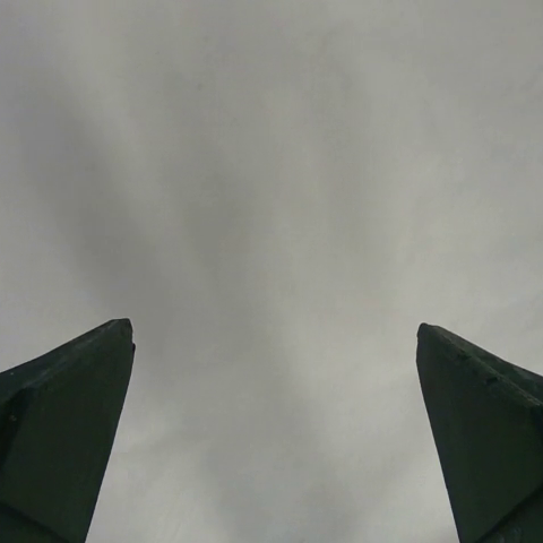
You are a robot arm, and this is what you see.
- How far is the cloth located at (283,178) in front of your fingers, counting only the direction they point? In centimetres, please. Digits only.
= 10.3
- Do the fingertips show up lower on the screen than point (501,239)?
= yes
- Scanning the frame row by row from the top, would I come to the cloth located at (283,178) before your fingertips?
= yes
